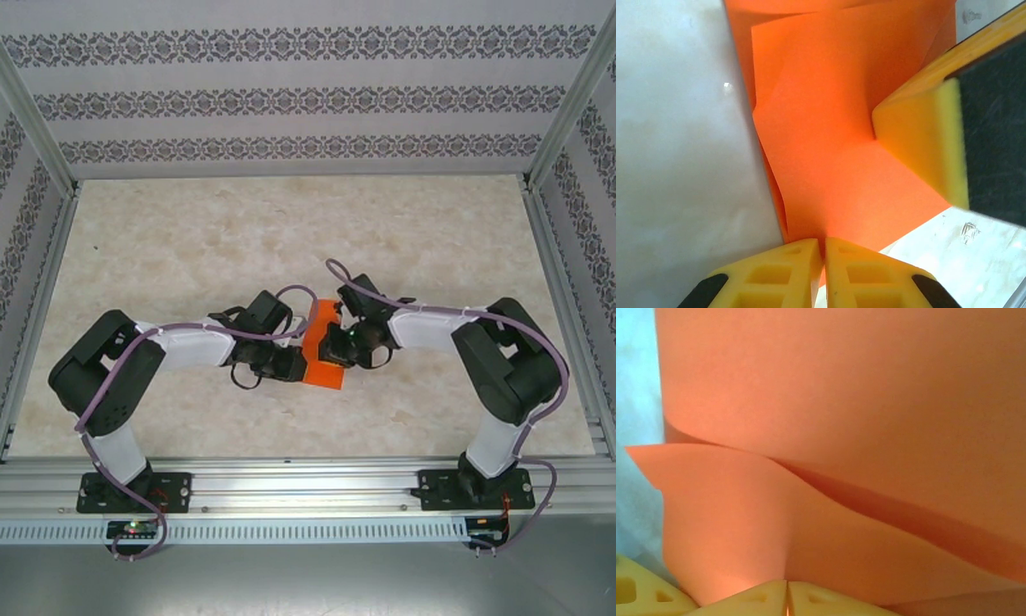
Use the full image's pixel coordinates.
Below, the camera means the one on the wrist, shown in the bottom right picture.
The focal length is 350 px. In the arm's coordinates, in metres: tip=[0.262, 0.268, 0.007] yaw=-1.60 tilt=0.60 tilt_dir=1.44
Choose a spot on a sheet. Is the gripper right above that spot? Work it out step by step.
Sheet: at (859, 364)
Spot straight below the gripper: (791, 595)
Gap right in the picture ≈ 0.016 m
Gap up in the picture ≈ 0.061 m
Picture right, in the arm's axes = (cos(yaw), sin(yaw)) = (cos(-1.60), sin(-1.60)) = (-0.029, -1.000)
Picture up, in the arm's axes = (-sin(yaw), cos(yaw)) = (1.000, -0.029)
Move = gap right × picture right + gap up × picture up = 0.016 × (-0.029, -1.000) + 0.061 × (1.000, -0.029) = (0.061, -0.018) m
New position = tip + move = (0.262, 0.268) + (0.061, -0.018) = (0.323, 0.250) m
Distance to move = √(0.061² + (-0.018)²) = 0.064 m
Lined up (within 0.02 m)? 0.064 ≥ 0.02, so no
